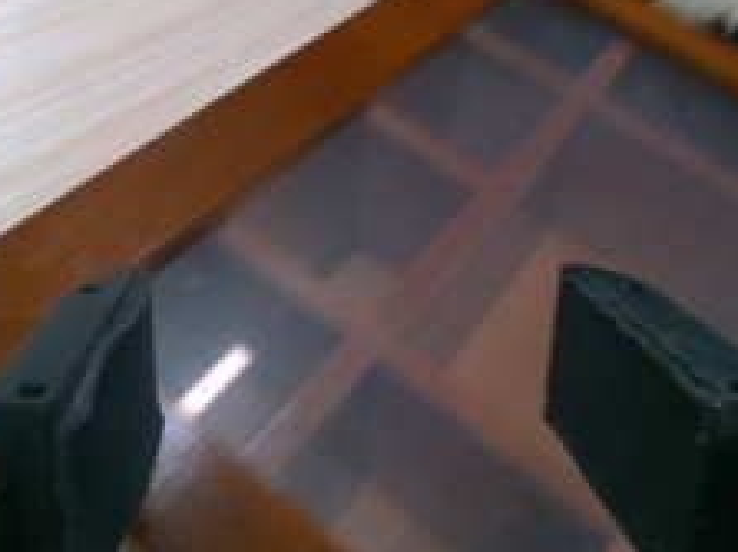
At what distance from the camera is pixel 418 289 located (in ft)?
0.591

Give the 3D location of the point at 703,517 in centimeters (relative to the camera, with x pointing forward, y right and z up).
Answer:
(7.4, 3.2, -2.4)

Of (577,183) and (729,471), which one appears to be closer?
(729,471)

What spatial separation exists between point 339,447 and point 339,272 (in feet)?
0.163

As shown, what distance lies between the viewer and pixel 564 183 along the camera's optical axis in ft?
0.725

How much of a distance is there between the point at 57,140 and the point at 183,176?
3.43 inches

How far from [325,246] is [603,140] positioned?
0.359 feet

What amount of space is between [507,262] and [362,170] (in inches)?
1.81

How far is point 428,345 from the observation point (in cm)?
17.0

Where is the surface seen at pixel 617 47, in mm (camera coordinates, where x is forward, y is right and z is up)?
(272, 89, 83)

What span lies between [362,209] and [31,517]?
134mm

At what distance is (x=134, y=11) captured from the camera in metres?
0.285

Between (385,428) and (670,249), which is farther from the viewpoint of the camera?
(670,249)

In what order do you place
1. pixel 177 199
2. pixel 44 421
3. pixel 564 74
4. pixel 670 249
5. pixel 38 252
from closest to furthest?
1. pixel 44 421
2. pixel 38 252
3. pixel 177 199
4. pixel 670 249
5. pixel 564 74

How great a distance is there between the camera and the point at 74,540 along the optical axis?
0.066 meters

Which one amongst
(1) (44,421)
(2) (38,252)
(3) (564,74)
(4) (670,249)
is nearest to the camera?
(1) (44,421)

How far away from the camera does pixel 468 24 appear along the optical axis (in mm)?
253

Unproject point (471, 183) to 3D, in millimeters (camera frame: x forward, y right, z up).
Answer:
(209, 28, 26)

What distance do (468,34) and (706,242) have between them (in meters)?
0.101

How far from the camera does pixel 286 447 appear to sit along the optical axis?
136 millimetres

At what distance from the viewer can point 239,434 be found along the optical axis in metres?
0.135

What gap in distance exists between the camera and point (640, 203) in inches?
8.88

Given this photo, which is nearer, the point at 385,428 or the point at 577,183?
the point at 385,428
